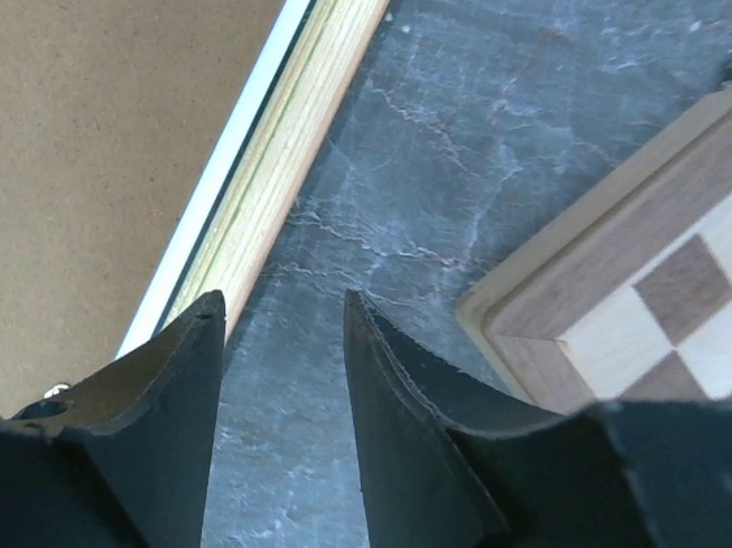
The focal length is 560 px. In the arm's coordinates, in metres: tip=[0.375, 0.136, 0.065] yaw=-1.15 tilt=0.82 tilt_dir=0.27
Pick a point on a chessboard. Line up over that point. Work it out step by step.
Chessboard: at (668, 300)
Where the gripper would land: (261, 273)
Gap right in the picture ≈ 0.143 m
Gap up in the picture ≈ -0.009 m
Picture right, in the arm's axes = (cos(yaw), sin(yaw)) = (cos(-1.15), sin(-1.15)) = (0.408, -0.913)
Picture up, in the arm's axes = (-sin(yaw), cos(yaw)) = (0.913, 0.408)
Move = gap right × picture right + gap up × picture up = 0.143 × (0.408, -0.913) + (-0.009) × (0.913, 0.408) = (0.050, -0.134) m
New position = tip + move = (0.375, 0.136) + (0.050, -0.134) = (0.425, 0.002) m
Distance to move = √(0.050² + (-0.134)²) = 0.143 m
Lined up before the move (within 0.02 m)? 0.143 ≥ 0.02, so no
